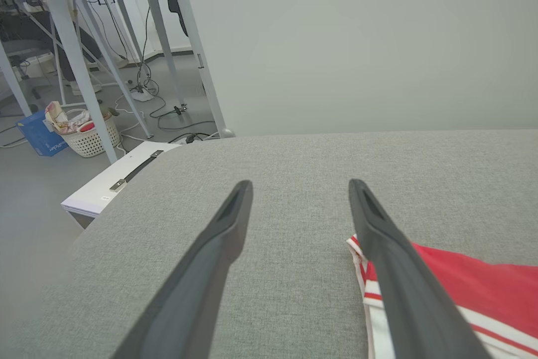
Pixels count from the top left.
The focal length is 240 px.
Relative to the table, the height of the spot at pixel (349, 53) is 6.0 centimeters.
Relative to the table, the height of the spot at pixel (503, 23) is 9.9 centimeters.
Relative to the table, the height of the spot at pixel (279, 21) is 13.9 centimeters.
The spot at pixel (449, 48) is 5.6 centimeters above the table.
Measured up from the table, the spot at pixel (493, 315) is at 1.8 centimeters.
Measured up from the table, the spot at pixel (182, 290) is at 16.1 centimeters.
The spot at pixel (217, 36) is 12.4 centimeters above the table.
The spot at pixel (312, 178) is 0.0 centimeters above the table.
